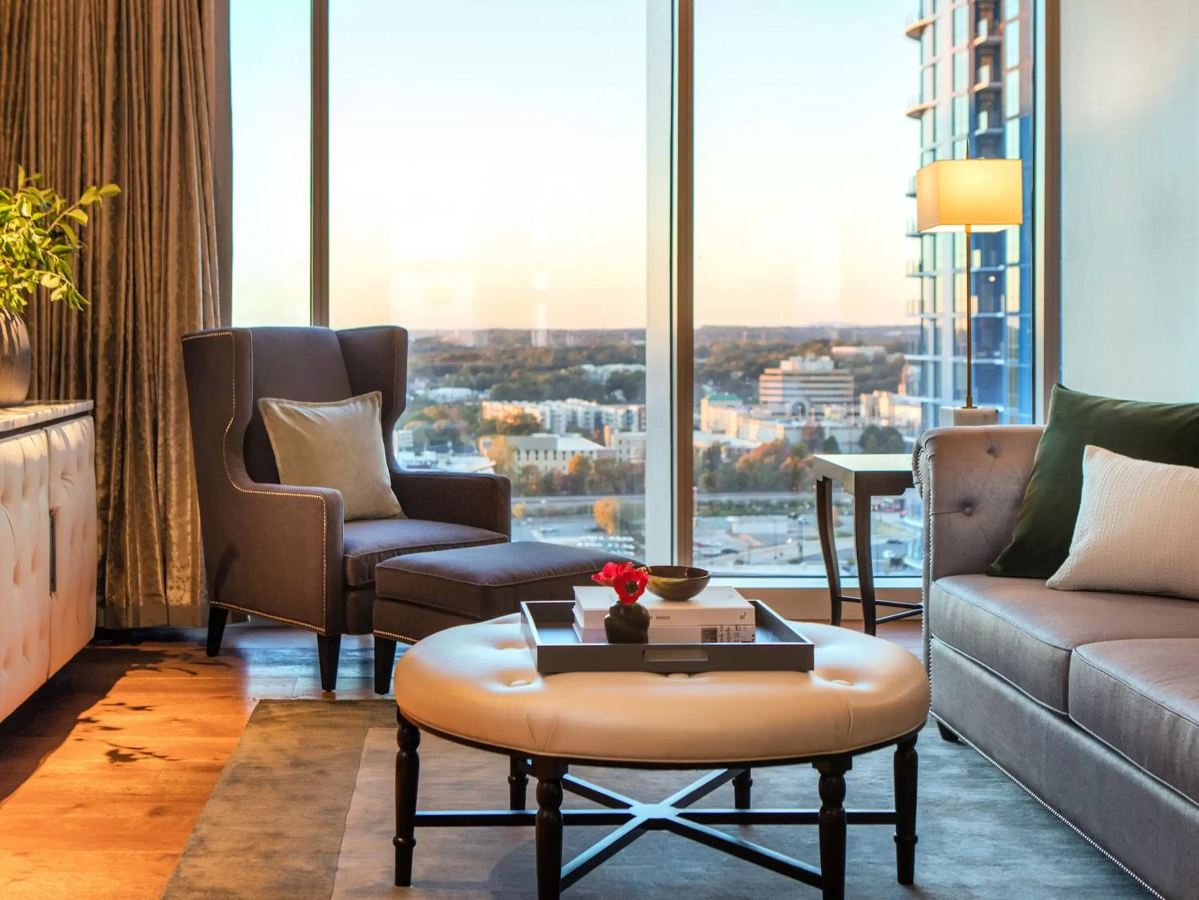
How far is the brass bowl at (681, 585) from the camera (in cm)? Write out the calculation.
Endpoints: (648, 582), (708, 582)
True size ≈ 11.1 cm
Size in pixels = 708 − 648 = 60 px
Focal length ≈ 1260 px
Distance = focal length × true size / size in pixels = 1260 × 11.1 / 60 = 233.1 cm
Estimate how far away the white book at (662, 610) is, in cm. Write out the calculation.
Endpoints: (574, 606), (753, 607)
True size ≈ 31.5 cm
Size in pixels = √((753 − 574)² + (607 − 606)²) = 179 px
Distance = focal length × true size / size in pixels = 1260 × 31.5 / 179 = 221.7 cm
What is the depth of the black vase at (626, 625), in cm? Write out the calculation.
Endpoints: (604, 622), (649, 622)
True size ≈ 7.8 cm
Size in pixels = 649 − 604 = 45 px
Distance = focal length × true size / size in pixels = 1260 × 7.8 / 45 = 218.4 cm
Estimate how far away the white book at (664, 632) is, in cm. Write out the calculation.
Endpoints: (576, 633), (755, 635)
True size ≈ 31.2 cm
Size in pixels = √((755 − 576)² + (635 − 633)²) = 179 px
Distance = focal length × true size / size in pixels = 1260 × 31.2 / 179 = 219.6 cm
